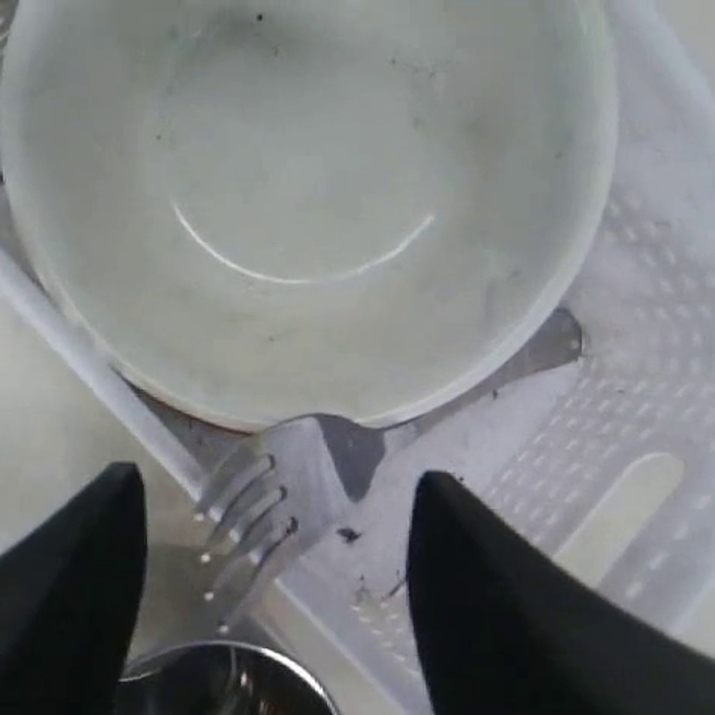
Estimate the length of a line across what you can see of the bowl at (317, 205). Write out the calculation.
Real size ≈ 12.7 cm
Edges: (14, 215), (599, 215)
Apparent size = 599 − 14 = 585 px
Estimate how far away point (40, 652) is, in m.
0.069
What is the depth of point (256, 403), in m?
0.176
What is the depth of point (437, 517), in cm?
10.3
